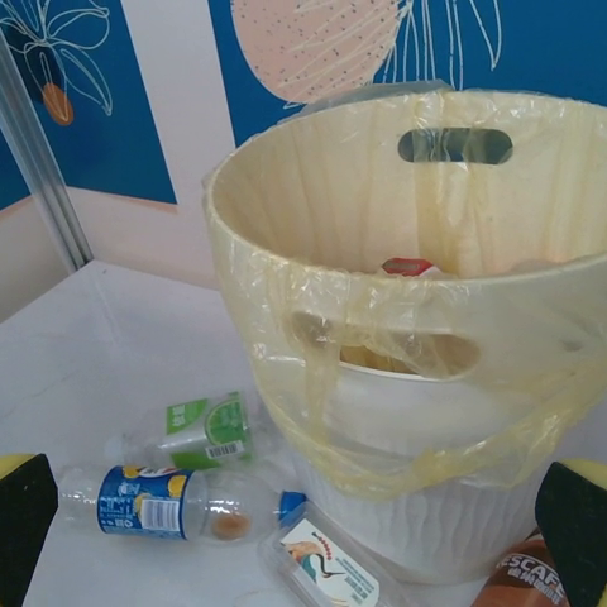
<question>Is the flat bottle @ (323, 569) leftward or rightward of the gripper?</question>
<answer>I'm going with right.</answer>
<question>Horizontal and vertical move so the jaws point at the brown bottle @ (525, 584) in m?</question>
<answer>Needs 0.151 meters right and 0.233 meters down to point at the brown bottle @ (525, 584).</answer>
<question>how should u move the fingers to reach the blue bottle @ (158, 500) (side, height, depth)
In m, please.</question>
<answer>Move 0.109 meters left, 0.253 meters down and 0.219 meters forward.</answer>
<question>For alignment with the crushed green bottle @ (202, 429), would you move the gripper left or right?</question>
<answer>Left, I think.</answer>
<question>image from the wrist: is it up or down to get on the flat bottle @ (323, 569)</question>
<answer>Direction: down.</answer>
